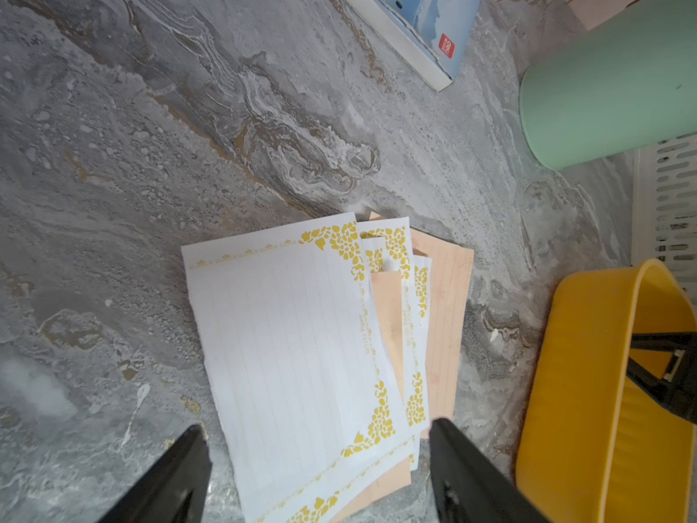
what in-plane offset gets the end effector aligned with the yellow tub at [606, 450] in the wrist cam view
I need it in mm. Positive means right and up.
[198, -110]
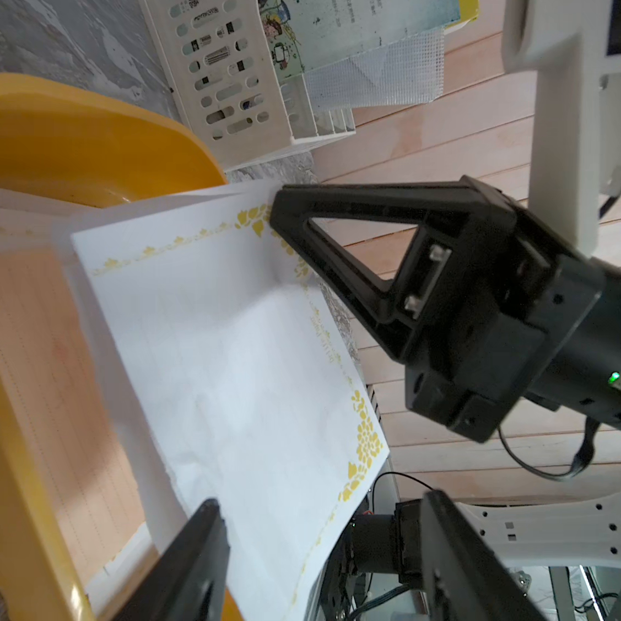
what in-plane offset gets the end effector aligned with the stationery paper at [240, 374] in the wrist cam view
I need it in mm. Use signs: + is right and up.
[-31, 4]
